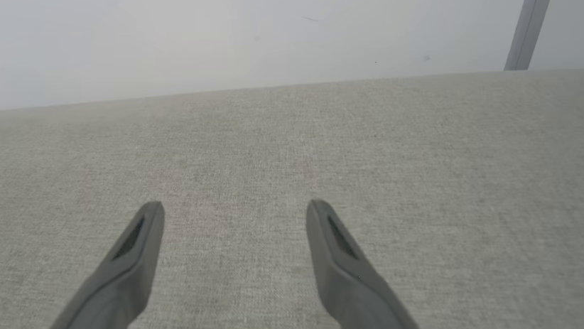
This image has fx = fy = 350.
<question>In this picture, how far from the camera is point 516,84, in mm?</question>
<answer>It's 318 mm away.</answer>
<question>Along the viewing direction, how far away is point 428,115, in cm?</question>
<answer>I'd say 27.0 cm.</answer>
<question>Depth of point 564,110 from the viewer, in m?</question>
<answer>0.276 m or so.</answer>
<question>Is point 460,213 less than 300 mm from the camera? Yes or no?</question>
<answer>yes</answer>
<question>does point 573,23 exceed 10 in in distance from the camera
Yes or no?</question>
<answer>yes</answer>
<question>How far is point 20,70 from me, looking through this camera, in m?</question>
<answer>0.478 m or so.</answer>
